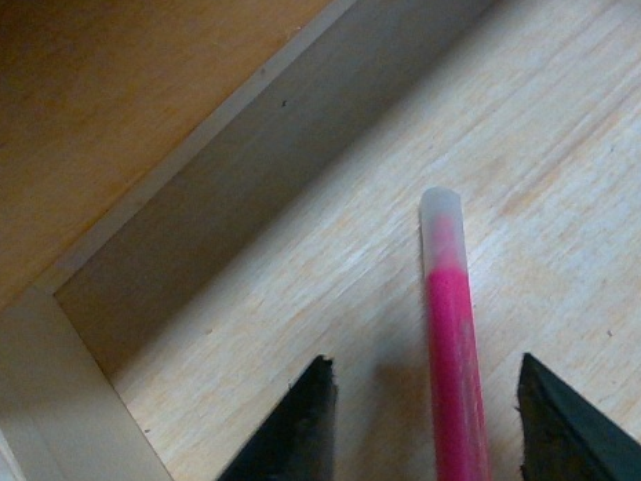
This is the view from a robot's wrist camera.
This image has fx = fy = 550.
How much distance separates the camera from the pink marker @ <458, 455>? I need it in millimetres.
154
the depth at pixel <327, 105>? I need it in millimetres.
253
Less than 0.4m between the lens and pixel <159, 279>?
yes
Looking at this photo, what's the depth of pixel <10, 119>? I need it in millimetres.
97
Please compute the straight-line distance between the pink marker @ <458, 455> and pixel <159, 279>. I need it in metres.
0.145
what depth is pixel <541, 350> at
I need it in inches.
7.1
